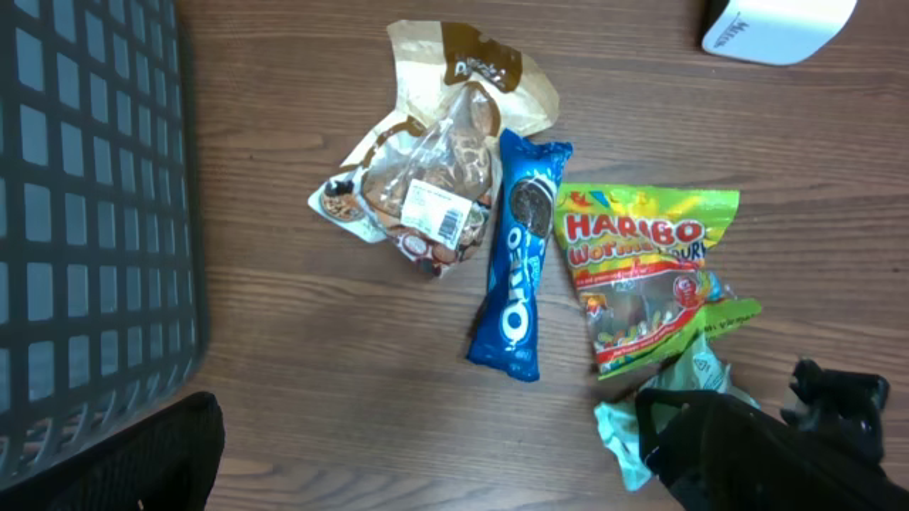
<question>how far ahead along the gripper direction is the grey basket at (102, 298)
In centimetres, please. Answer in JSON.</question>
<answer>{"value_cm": 14.4}</answer>
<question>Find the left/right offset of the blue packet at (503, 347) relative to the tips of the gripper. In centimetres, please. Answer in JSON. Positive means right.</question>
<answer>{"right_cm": 3.6}</answer>
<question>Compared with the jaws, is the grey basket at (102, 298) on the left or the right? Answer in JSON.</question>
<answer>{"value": "left"}</answer>
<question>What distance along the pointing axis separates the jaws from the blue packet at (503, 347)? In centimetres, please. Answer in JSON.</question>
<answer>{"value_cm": 21.7}</answer>
